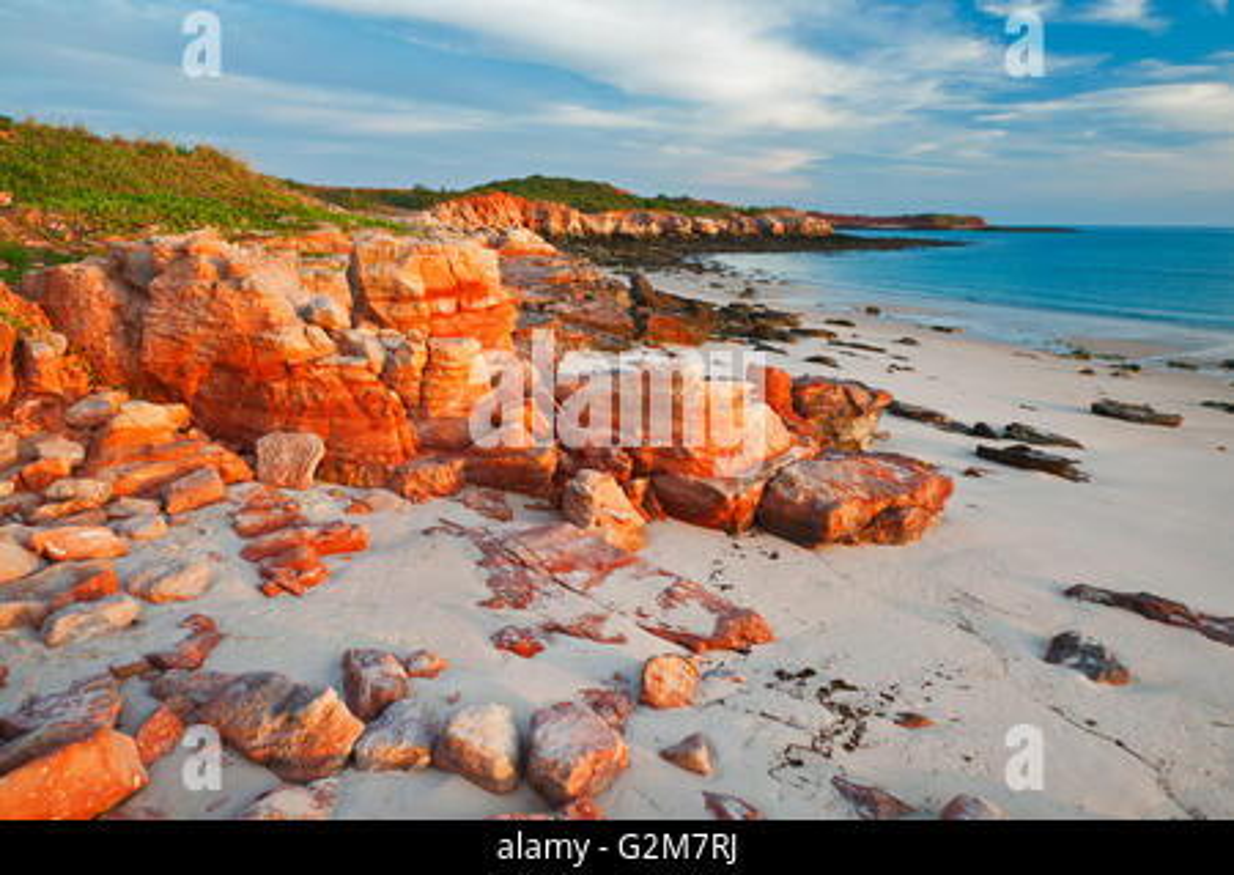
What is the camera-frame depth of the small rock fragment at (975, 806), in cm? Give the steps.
Edges: (939, 814), (1004, 814)
Physical span across the view ≈ 34.6 cm
Span in the image = 1004 - 939 = 65 px
Focal length ≈ 640 px
Distance from the camera = focal length * physical span / span in the image = 640 * 34.6 / 65 = 340.7 cm
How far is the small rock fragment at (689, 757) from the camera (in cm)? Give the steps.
Edges: (659, 754), (712, 754)
Physical span across the view ≈ 30.9 cm
Span in the image = 712 - 659 = 53 px
Distance from the camera = focal length * physical span / span in the image = 640 * 30.9 / 53 = 373.1 cm
